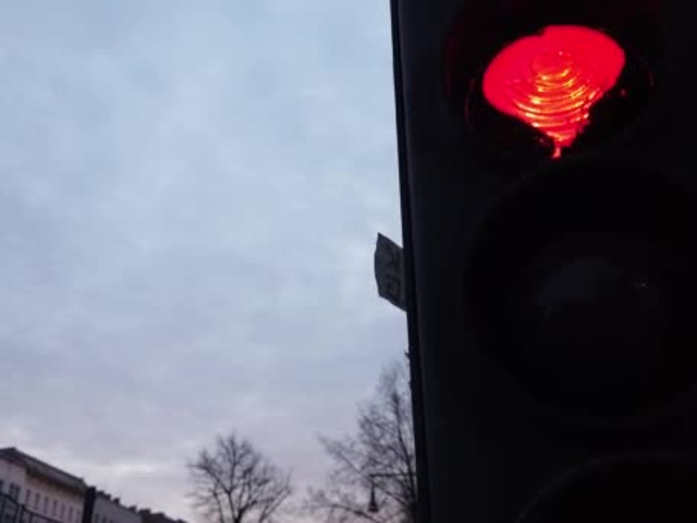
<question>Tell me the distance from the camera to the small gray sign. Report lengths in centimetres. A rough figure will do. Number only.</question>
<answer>490</answer>
